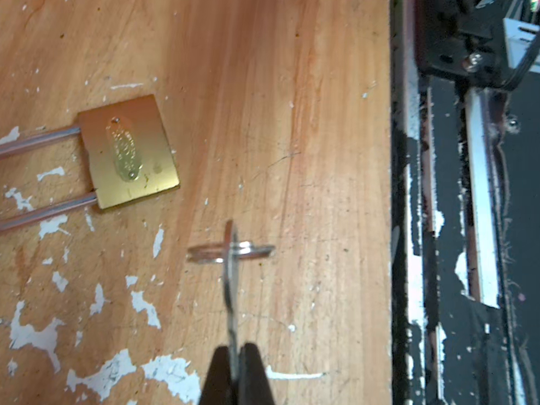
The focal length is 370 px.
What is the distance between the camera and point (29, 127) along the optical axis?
0.20 metres

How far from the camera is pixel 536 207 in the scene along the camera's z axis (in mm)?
272

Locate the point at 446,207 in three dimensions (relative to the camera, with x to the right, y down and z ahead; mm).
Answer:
(116, 1, 260)

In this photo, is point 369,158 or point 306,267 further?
point 369,158

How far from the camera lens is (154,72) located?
9.03 inches

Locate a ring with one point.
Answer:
(206, 253)

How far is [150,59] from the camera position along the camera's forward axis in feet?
0.76

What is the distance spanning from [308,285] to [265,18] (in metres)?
0.18

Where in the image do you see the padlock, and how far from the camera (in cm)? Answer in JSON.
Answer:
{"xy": [129, 161], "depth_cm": 19.7}

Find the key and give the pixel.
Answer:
(231,292)

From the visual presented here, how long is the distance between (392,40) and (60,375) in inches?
11.71

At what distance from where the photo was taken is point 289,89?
250mm

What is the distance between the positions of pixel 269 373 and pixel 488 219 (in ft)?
0.56

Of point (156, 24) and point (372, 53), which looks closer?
point (156, 24)

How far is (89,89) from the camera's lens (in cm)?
21.7

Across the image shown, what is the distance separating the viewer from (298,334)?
21.4 cm

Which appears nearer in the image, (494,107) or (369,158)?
(369,158)

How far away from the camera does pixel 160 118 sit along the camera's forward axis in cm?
20.7

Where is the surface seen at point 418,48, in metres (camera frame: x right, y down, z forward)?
(0.114, -0.113, 0.286)

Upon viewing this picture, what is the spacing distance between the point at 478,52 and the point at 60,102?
30.2 centimetres
